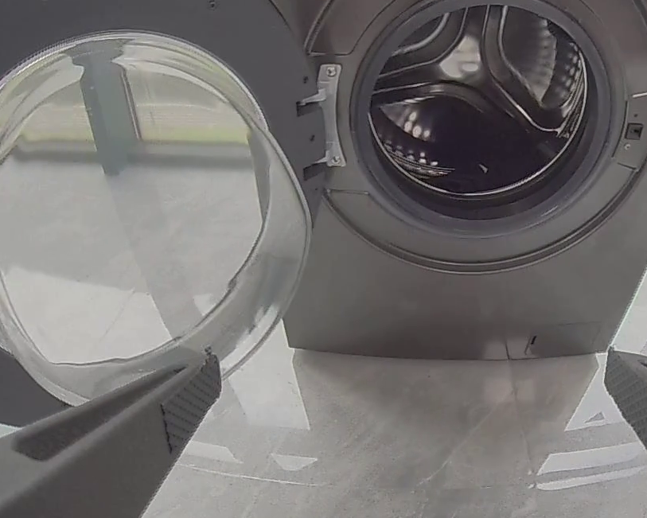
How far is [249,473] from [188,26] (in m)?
0.62

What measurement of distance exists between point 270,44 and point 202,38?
6.9 centimetres

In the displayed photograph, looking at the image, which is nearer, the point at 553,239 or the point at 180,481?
the point at 553,239

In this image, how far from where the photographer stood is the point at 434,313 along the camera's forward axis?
0.66m

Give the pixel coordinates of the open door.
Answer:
[70, 165]

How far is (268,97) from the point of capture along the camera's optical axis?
37.5 centimetres

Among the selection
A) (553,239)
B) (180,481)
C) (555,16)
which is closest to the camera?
(555,16)

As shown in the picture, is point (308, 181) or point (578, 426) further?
point (578, 426)

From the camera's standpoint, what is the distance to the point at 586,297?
1.935ft

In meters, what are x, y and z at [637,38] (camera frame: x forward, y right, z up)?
(0.329, 0.348, 0.232)

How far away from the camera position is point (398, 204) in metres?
0.54

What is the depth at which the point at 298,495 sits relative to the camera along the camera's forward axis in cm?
60.8

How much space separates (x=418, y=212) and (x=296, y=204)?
24.4 cm

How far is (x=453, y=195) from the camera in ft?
1.95

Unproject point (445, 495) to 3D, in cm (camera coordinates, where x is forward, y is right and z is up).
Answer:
(57.9, 16.3, -36.0)

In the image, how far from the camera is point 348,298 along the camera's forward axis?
0.67 metres

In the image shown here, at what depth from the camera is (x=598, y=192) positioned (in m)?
0.47

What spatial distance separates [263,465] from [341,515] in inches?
5.56
